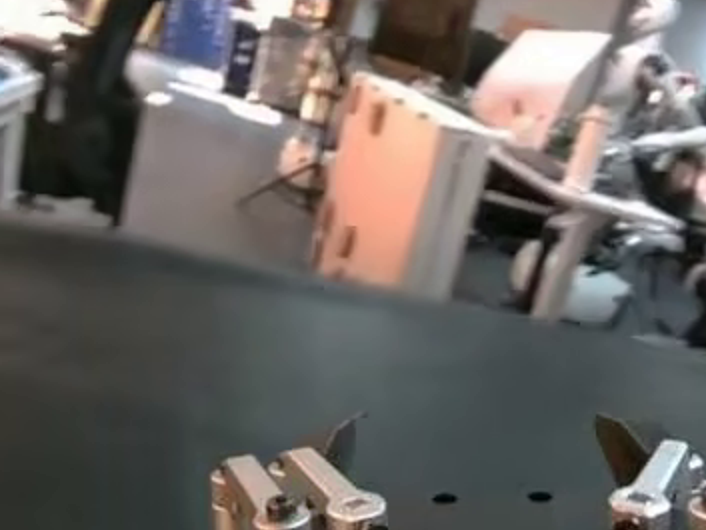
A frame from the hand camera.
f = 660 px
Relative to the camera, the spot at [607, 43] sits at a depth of 8 ft.
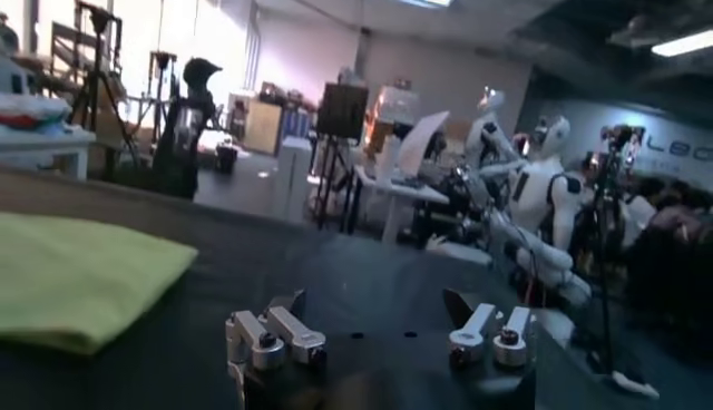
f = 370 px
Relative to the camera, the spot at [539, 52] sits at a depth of 16 ft.
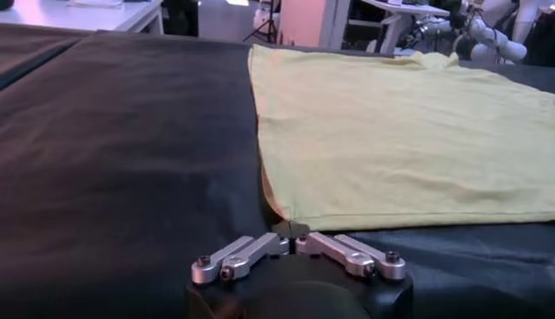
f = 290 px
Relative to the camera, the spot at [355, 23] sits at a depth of 12 ft.
